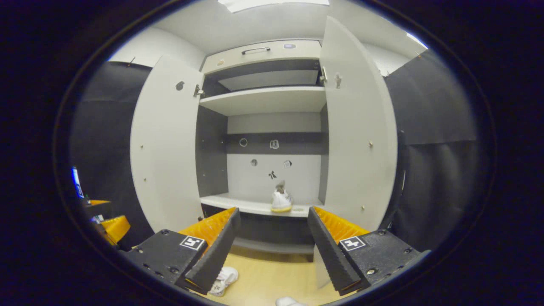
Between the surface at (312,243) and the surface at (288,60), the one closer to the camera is the surface at (288,60).
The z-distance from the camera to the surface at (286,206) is 41 cm.
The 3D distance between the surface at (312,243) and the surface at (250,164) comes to 52 cm.
